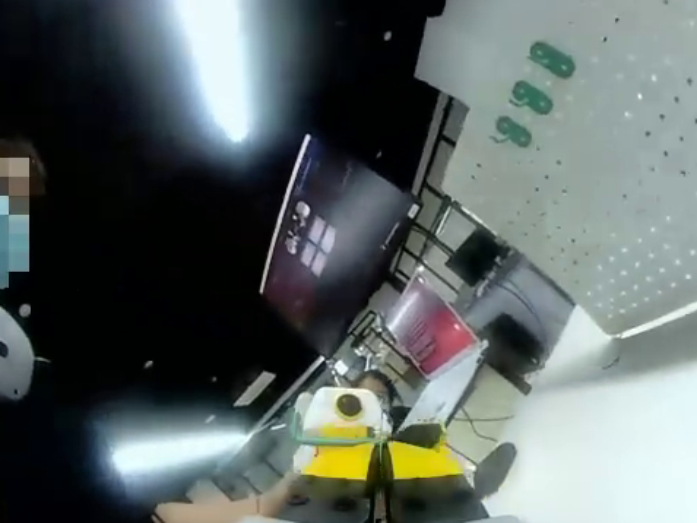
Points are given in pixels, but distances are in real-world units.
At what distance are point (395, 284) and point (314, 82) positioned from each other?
4.923m

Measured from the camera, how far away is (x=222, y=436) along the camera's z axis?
16.303 feet

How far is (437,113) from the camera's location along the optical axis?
11.830ft

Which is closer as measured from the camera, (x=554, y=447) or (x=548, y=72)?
(x=548, y=72)

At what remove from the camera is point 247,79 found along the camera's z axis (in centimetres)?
188.5

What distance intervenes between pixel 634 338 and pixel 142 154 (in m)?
2.462

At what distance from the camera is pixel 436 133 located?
383.9 centimetres

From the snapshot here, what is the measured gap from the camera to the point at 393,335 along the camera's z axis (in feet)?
3.249

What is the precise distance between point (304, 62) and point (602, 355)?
100.46 inches

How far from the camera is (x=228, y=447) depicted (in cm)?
501.0

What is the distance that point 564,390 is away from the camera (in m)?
0.385

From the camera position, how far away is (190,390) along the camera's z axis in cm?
384.8

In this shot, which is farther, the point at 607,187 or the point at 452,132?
the point at 452,132

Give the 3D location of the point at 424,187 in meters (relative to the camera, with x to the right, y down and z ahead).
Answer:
(1.221, -1.232, 4.877)

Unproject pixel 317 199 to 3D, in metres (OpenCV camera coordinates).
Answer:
(-0.080, -0.160, 0.783)

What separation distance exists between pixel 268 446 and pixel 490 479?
5899 millimetres

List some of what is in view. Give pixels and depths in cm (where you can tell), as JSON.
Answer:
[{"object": "plate", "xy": [652, 130]}, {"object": "hooks", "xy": [531, 94], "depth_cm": 23.9}, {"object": "dark monitor", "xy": [329, 240], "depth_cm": 80.4}]

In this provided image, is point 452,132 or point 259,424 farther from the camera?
point 259,424
